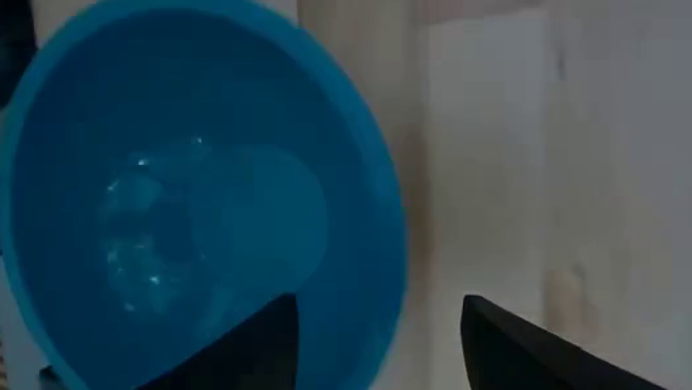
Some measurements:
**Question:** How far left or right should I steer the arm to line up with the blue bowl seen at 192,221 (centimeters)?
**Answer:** That's 7.3 centimeters left.

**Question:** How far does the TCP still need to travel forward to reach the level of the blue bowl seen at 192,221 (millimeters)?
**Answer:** Roughly 76 millimeters.

